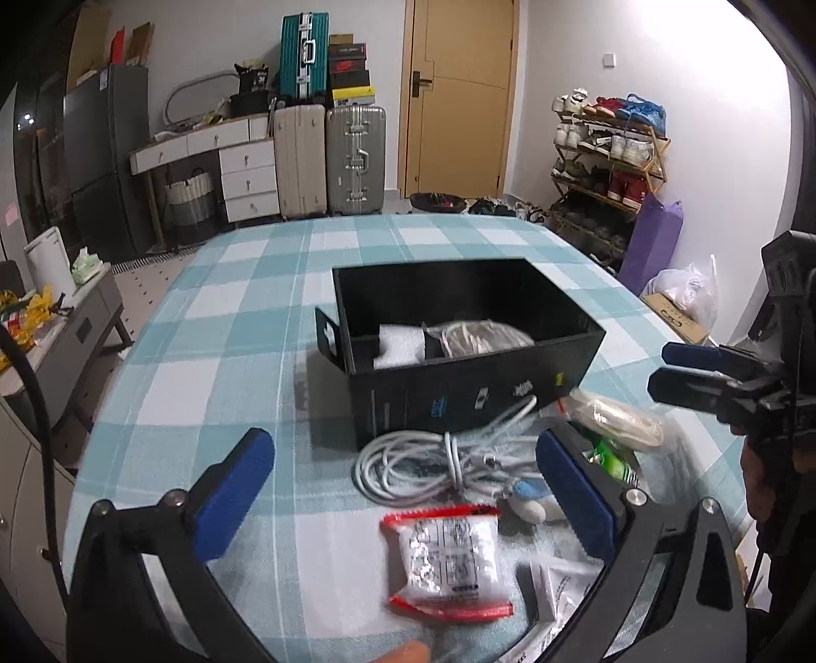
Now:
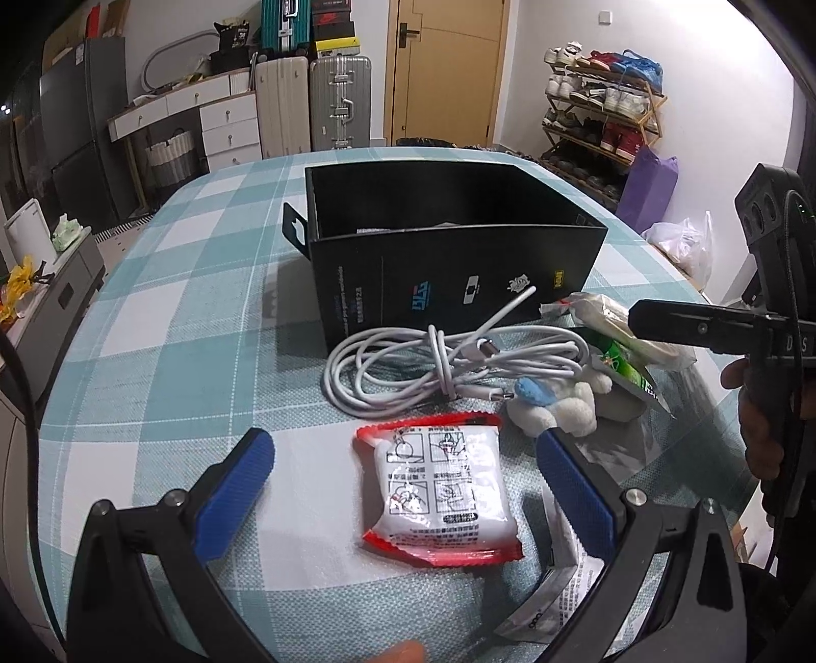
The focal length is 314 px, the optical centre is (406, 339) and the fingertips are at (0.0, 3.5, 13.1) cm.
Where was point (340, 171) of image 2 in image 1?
[366, 273]
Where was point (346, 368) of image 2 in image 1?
[374, 464]
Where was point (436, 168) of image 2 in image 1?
[454, 268]
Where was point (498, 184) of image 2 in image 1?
[509, 282]
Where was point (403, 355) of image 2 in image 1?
[422, 455]
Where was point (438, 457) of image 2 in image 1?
[450, 543]
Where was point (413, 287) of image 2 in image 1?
[432, 401]
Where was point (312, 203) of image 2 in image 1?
[341, 306]
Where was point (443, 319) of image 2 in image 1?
[457, 422]
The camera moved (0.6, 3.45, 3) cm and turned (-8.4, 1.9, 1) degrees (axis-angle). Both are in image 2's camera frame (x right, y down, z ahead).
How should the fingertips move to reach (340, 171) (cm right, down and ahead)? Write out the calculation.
Match in image 1: (366, 273)
Lens distortion: too large to triangulate
Estimated depth ≈ 20.0 cm
Right of the camera ≈ -4.7 cm
Down from the camera ≈ -12.1 cm
From the fingertips = (right, down, depth) - fingertips = (-4.7, -12.1, 20.0) - (0.0, 3.5, 13.1) = (-4.7, -15.6, 6.9) cm
Between the fingers? no
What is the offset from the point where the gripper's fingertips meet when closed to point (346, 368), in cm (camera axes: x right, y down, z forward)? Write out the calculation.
Match in image 1: (374, 464)
Lens distortion: too large to triangulate
Estimated depth ≈ 16.2 cm
Right of the camera = (x - centre x) · depth / focal length = (346 - 406) · 16.2 / 314 = -3.1 cm
Down from the camera = (y - centre y) · depth / focal length = (368 - 339) · 16.2 / 314 = 1.5 cm
From the fingertips = (right, down, depth) - fingertips = (-3.1, 1.5, 16.2) - (0.0, 3.5, 13.1) = (-3.1, -2.0, 3.1) cm
Between the fingers? no
